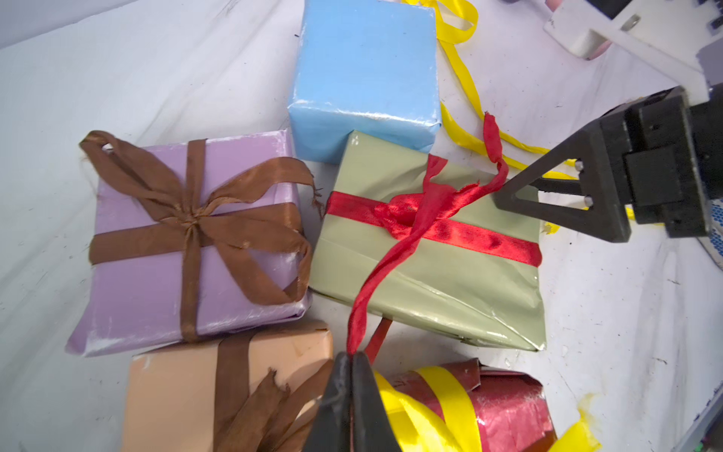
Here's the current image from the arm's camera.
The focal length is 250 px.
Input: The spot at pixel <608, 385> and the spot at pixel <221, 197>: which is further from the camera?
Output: spot at pixel <608, 385>
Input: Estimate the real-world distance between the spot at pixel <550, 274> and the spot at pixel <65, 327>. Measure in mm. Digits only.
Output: 458
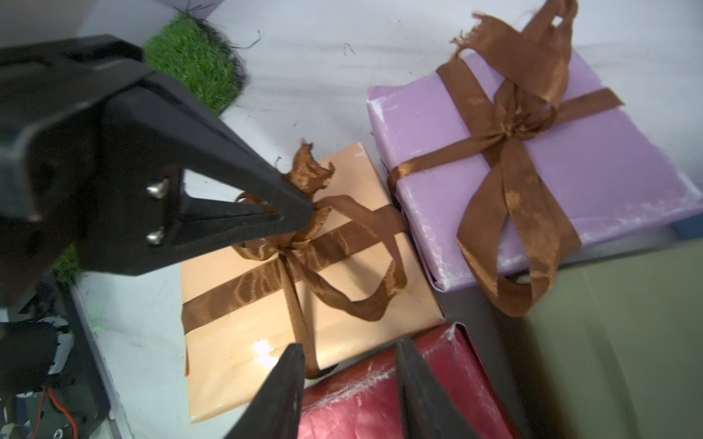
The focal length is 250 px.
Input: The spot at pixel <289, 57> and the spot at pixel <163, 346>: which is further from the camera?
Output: spot at pixel <289, 57>
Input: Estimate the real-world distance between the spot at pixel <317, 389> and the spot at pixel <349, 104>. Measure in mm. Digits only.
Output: 254
